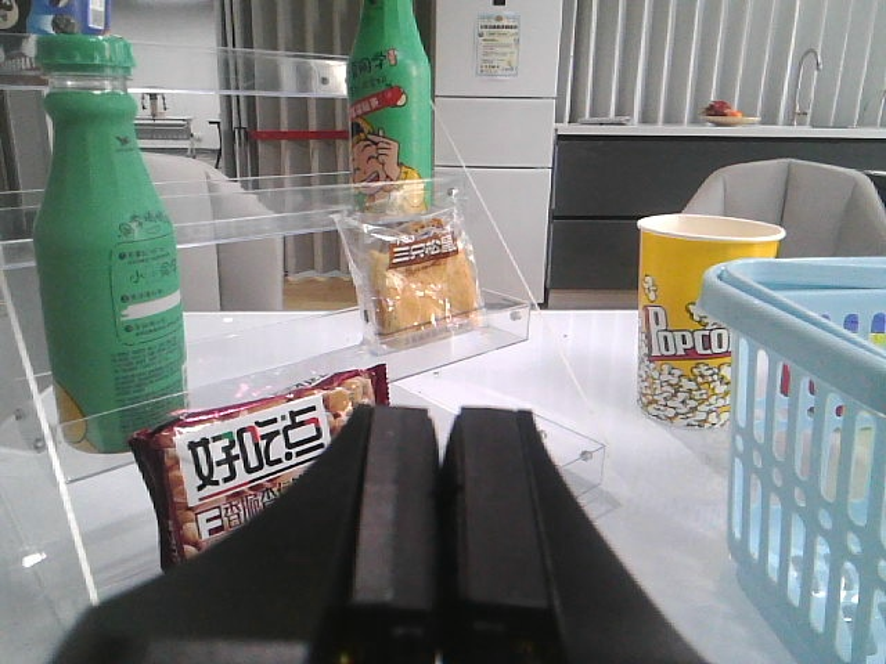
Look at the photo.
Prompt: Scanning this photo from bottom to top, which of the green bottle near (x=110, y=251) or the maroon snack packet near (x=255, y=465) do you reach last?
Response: The green bottle

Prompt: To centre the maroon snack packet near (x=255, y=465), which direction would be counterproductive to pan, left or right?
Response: Right

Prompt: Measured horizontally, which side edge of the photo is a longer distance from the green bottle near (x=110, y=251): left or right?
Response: Right

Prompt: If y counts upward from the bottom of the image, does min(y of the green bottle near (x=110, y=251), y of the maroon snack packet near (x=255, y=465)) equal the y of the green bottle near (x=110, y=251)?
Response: No

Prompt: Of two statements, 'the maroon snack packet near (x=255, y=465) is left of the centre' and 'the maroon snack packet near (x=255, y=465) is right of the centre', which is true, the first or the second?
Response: The first

